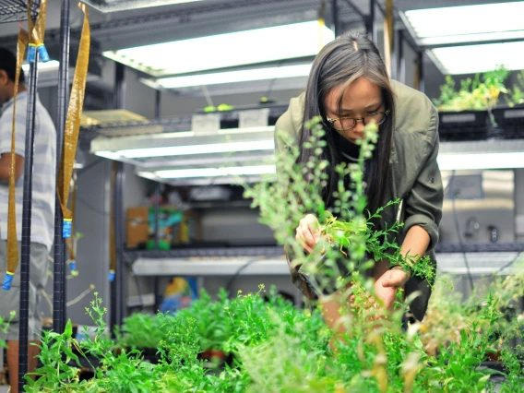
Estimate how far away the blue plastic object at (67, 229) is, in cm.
160.9
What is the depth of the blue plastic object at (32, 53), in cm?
171.1
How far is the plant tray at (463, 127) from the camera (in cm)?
264.8
